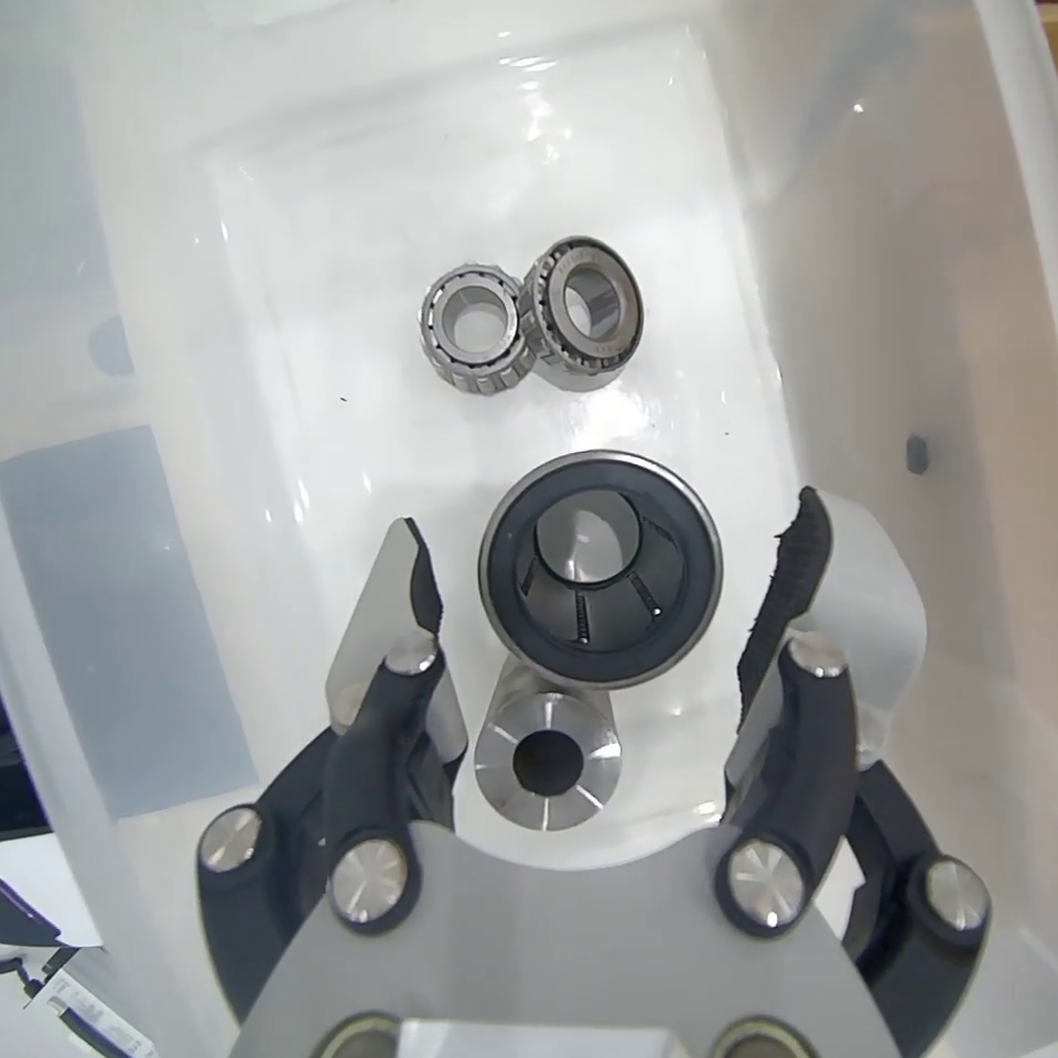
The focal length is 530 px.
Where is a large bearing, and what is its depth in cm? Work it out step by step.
Position in the image: (470, 324)
Edges: (460, 268), (487, 394)
Span in pixels = √((487 − 460)² + (394 − 268)²) = 129 px
Physical span ≈ 3.8 cm
Depth = focal length × physical span / span in pixels = 530 × 3.8 / 129 = 15.6 cm
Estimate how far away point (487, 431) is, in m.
0.175
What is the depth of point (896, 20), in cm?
9.5
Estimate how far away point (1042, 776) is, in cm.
10.8
